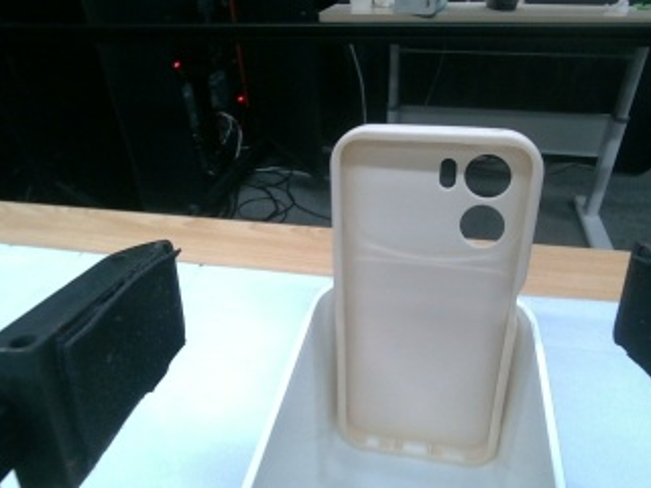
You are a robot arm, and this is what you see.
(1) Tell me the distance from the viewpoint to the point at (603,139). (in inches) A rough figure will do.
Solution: About 56 inches from the camera.
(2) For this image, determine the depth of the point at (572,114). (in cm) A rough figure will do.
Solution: Around 145 centimeters.
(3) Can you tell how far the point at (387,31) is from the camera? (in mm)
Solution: The point at (387,31) sits about 908 millimeters away.
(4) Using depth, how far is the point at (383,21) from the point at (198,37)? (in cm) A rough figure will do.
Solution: I'd say 42 centimeters.
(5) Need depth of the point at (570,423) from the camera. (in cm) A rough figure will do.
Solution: Around 24 centimeters.
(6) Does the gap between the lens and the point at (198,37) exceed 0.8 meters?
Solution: yes
